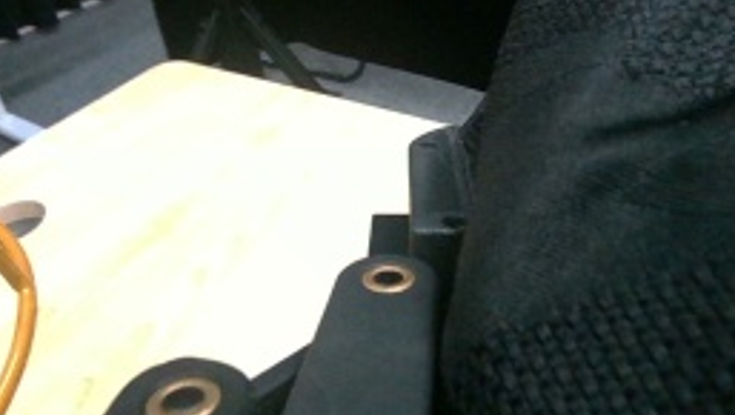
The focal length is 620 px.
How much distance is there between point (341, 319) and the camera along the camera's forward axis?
3.06 inches

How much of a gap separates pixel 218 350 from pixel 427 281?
12.07 inches

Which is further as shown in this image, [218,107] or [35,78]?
[35,78]

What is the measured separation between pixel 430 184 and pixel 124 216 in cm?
41.2

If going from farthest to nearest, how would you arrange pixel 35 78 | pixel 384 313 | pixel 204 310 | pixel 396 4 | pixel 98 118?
1. pixel 35 78
2. pixel 396 4
3. pixel 98 118
4. pixel 204 310
5. pixel 384 313

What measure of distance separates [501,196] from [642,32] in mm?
25

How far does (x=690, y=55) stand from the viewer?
6.4 cm

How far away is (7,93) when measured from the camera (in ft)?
6.334

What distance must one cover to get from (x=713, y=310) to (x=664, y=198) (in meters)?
0.012

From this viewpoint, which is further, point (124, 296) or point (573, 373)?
point (124, 296)

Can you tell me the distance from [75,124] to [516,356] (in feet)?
1.933

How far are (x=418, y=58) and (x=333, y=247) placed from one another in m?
0.998

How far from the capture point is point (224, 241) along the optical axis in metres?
0.438

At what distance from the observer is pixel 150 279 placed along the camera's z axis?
41.7 cm

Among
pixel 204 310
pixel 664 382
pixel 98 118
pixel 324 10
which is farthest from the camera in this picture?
pixel 324 10

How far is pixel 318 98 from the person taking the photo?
582mm

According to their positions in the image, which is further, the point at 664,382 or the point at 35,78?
the point at 35,78

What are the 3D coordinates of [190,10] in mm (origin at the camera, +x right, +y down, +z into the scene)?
(-438, -491, 1536)

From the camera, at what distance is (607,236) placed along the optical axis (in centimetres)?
6.2

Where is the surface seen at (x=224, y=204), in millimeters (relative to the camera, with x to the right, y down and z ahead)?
(-106, -3, 472)

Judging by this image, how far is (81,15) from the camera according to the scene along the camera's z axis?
239.6 cm

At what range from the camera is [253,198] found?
1.552ft

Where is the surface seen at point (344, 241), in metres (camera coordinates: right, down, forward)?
(-0.015, 0.023, 0.430)
